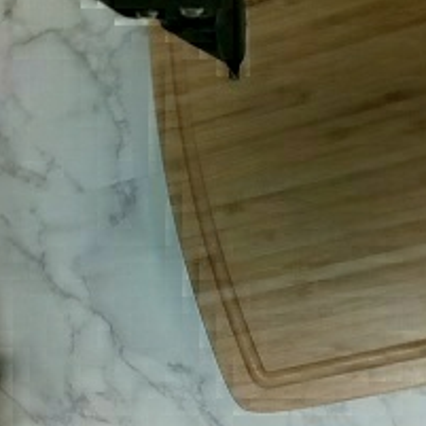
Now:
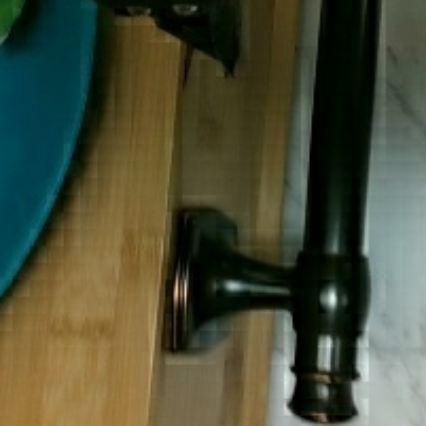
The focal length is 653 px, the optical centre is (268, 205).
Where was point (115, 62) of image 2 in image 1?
out of view
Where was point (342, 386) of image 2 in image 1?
out of view
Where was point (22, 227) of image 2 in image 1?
out of view
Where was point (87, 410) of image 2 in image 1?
out of view
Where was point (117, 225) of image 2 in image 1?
out of view
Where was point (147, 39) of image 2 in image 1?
out of view
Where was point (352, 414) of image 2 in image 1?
out of view
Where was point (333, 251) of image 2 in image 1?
out of view
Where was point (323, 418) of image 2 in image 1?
out of view
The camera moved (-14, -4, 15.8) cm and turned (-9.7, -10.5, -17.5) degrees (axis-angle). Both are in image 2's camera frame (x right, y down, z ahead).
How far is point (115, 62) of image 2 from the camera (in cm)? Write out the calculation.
Match in image 1: out of view, so can't triangulate
Depth ≈ 20.9 cm
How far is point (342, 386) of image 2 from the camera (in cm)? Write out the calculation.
Match in image 1: out of view, so can't triangulate
Depth ≈ 22.0 cm
